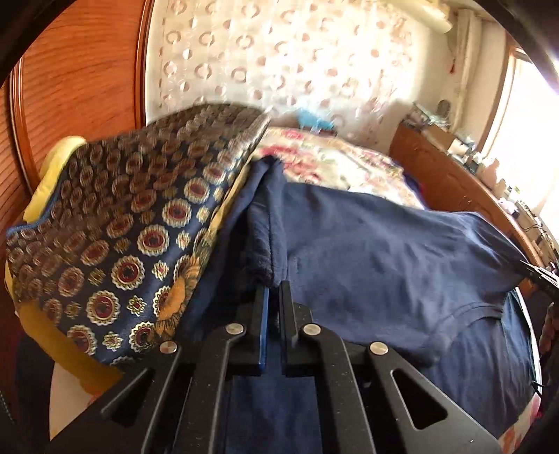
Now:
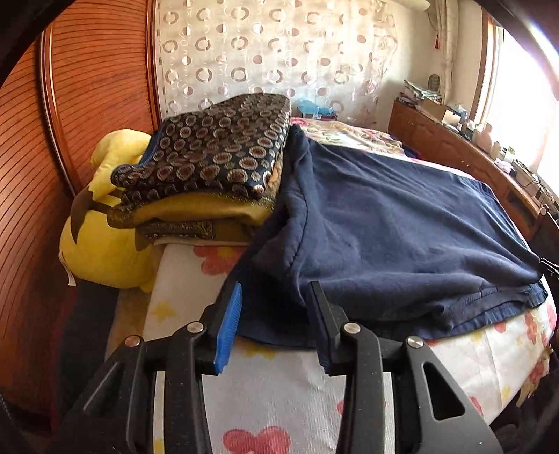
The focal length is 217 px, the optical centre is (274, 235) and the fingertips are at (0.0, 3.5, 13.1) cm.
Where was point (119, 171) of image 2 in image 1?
[7, 242]
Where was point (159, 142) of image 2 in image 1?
[61, 187]
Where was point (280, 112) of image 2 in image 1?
[232, 140]
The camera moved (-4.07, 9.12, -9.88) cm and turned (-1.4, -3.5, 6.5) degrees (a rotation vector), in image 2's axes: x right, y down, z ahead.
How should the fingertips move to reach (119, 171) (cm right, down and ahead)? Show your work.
In image 1: (7, 242)
Lens distortion: too large to triangulate
Estimated depth ≈ 17.3 cm
Right of the camera ≈ -15.8 cm
Down from the camera ≈ -6.5 cm
Offset = (right, down, depth) - fingertips = (-15.8, -6.5, 17.3) - (0.0, 3.5, 13.1) = (-15.8, -10.0, 4.2) cm
Between the fingers? no
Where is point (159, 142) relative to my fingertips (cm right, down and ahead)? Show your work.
In image 1: (61, 187)
Lens distortion: too large to triangulate
Estimated depth ≈ 22.0 cm
Right of the camera ≈ -14.0 cm
Down from the camera ≈ -11.4 cm
Offset = (right, down, depth) - fingertips = (-14.0, -11.4, 22.0) - (0.0, 3.5, 13.1) = (-14.0, -14.9, 8.9) cm
Between the fingers? no
